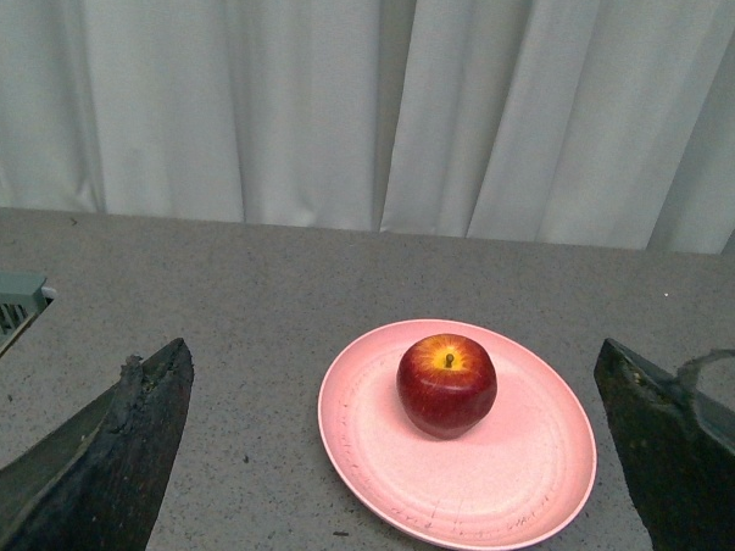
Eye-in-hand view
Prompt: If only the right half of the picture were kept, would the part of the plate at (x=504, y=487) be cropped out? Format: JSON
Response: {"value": "no"}

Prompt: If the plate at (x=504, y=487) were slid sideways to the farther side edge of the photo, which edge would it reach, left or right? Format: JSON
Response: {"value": "left"}

